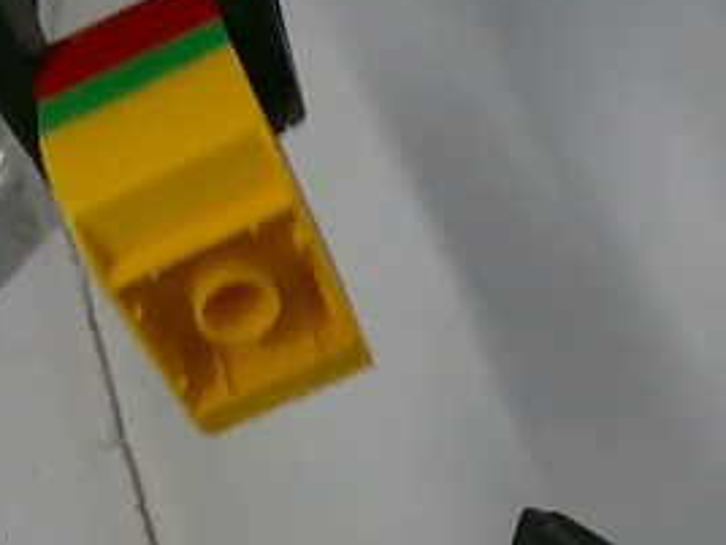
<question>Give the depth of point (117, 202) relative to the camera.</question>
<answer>Its depth is about 0.149 m.</answer>
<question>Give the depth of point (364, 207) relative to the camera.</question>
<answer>Its depth is about 0.408 m.</answer>
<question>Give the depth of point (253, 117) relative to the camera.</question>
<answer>Its depth is about 0.150 m.</answer>
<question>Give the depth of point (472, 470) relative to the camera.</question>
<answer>Its depth is about 0.348 m.</answer>
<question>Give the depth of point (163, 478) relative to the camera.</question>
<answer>Its depth is about 0.436 m.</answer>
